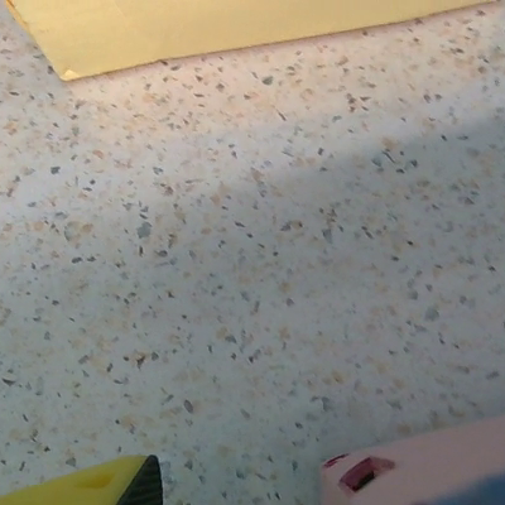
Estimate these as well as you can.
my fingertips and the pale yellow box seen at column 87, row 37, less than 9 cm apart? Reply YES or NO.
NO
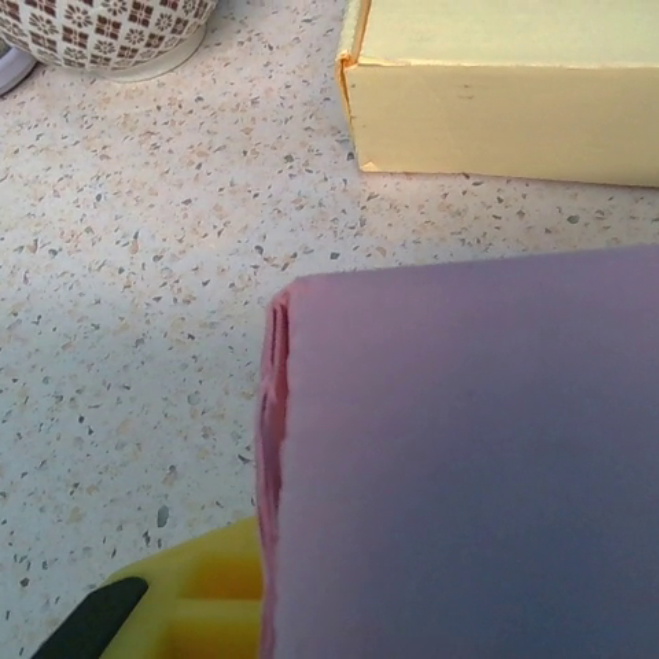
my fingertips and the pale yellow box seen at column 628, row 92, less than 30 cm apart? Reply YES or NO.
YES
